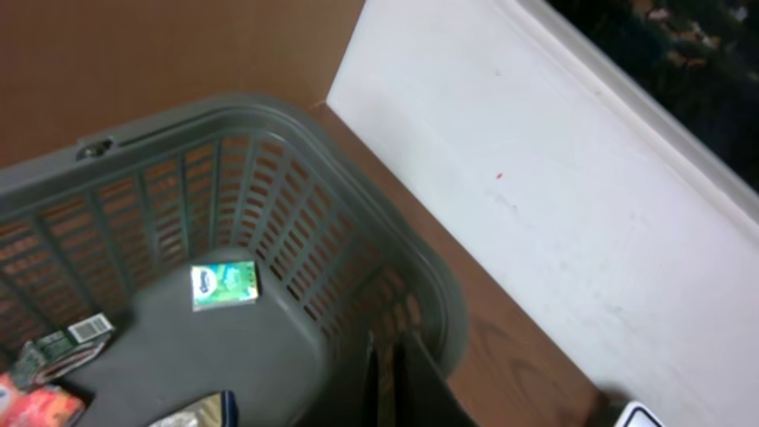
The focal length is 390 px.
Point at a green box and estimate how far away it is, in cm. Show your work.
Location: (223, 286)
Edge pixels: (193, 288), (257, 282)
Size in the image = √((257 − 193)² + (288 − 282)²) = 64 px
Physical size ≈ 7.7 cm
Distance from the camera = focal length × physical size ÷ size in the image = 390 × 7.7 ÷ 64 = 46.9 cm
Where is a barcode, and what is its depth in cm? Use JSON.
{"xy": [89, 327], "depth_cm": 38.4}
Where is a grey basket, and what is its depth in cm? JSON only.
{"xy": [377, 211], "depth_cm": 34.8}
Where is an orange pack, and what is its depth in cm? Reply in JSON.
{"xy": [34, 403], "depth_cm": 35.3}
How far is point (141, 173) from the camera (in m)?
0.310
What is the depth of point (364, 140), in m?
0.774
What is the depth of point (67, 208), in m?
0.280
